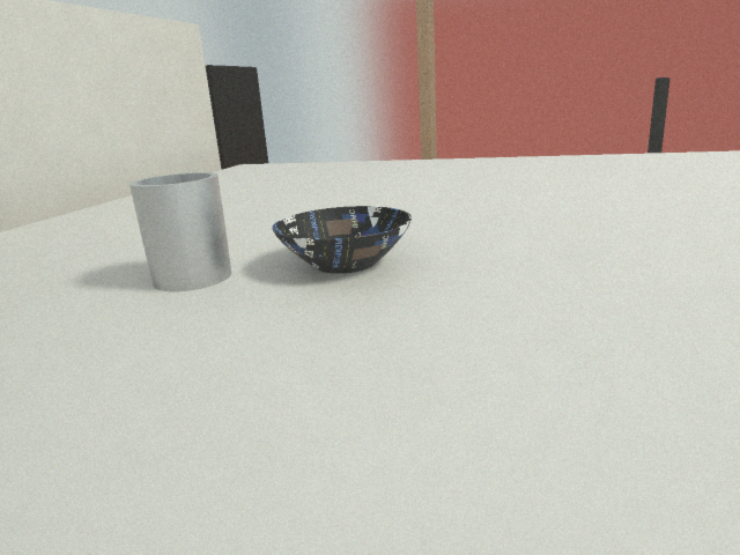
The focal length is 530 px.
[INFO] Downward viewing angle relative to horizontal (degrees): 19
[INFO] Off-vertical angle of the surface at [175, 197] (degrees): 0
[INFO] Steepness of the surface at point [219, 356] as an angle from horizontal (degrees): 0
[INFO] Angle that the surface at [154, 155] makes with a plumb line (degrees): 0
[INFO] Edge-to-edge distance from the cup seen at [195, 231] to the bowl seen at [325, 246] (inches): 1.4
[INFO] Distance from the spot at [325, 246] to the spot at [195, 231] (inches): 3.7
